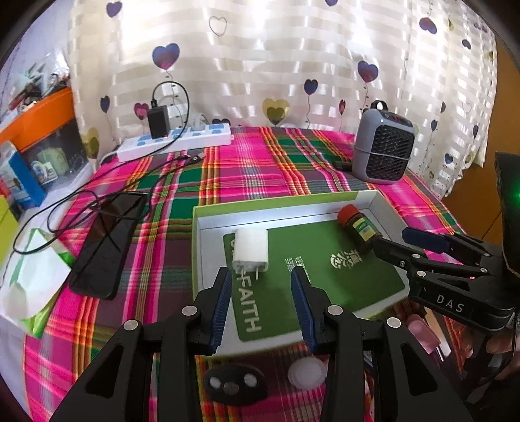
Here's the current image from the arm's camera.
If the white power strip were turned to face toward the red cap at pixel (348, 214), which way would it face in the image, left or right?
right
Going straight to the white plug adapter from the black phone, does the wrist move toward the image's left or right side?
right
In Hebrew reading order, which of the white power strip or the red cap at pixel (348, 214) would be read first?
the red cap
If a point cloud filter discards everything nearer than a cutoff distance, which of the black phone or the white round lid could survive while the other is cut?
the black phone
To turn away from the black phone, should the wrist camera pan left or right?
right
